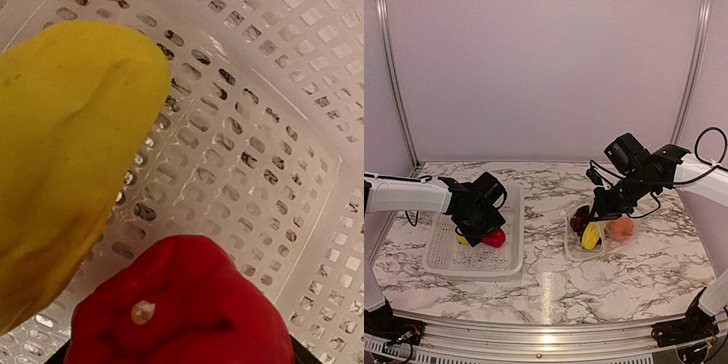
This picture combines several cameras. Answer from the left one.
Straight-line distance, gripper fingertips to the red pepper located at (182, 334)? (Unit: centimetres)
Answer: About 3.1 cm straight-line.
